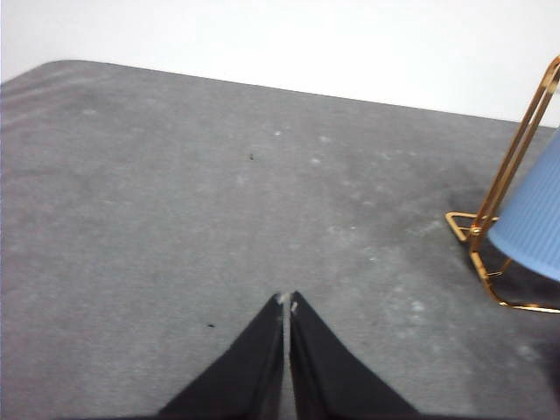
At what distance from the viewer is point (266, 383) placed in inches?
3.39

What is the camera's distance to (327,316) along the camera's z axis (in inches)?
11.05

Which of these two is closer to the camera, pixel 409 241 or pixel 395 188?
pixel 409 241

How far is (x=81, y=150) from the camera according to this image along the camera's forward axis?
16.84 inches

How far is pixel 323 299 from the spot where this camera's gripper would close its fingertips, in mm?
176

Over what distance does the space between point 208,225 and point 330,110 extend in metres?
0.382

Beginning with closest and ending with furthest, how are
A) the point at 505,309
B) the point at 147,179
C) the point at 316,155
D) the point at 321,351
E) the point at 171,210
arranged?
the point at 321,351
the point at 505,309
the point at 171,210
the point at 147,179
the point at 316,155

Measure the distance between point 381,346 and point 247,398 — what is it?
214mm

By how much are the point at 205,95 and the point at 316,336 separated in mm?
592

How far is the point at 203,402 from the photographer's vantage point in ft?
0.231

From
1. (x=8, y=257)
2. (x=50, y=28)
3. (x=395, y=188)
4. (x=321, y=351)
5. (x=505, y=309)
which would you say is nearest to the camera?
(x=321, y=351)

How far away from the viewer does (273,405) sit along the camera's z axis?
100 millimetres

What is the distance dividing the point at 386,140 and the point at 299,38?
0.239m

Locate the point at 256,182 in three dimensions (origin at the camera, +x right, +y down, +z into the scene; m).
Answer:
(-0.032, -0.030, 0.423)

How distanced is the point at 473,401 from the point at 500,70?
0.626 m

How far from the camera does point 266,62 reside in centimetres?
68.7

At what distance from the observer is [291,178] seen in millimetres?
444

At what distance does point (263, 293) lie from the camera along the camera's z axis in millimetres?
290

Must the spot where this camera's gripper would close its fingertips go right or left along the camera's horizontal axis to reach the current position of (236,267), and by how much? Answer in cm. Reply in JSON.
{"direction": "left", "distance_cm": 4.0}

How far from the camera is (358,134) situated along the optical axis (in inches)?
22.93

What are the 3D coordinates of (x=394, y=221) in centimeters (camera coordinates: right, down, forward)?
(10.7, 1.1, 39.6)

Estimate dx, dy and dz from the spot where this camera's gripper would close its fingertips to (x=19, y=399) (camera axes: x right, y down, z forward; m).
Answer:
(-0.138, 0.068, 0.080)

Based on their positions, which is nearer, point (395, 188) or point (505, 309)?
point (505, 309)

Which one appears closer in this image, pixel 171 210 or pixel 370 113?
pixel 171 210

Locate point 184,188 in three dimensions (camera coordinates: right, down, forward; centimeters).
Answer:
(-10.1, -2.2, 39.3)

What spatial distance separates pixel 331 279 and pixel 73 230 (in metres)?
0.209

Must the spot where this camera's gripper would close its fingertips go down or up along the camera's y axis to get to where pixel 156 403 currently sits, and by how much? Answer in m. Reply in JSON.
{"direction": "down", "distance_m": 0.073}
